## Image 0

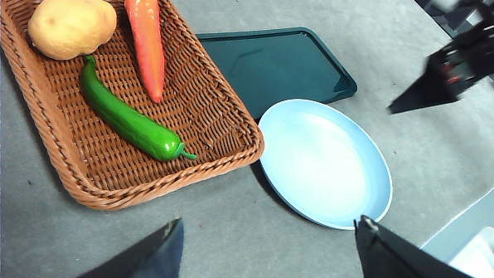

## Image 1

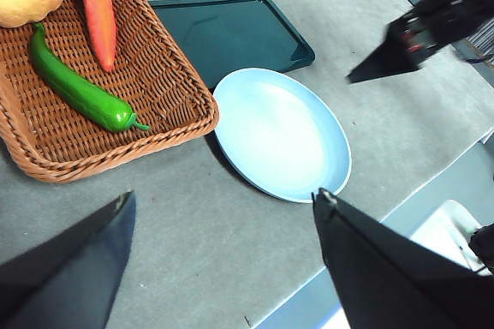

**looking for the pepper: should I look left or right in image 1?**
Left

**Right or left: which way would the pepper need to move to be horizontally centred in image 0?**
Right

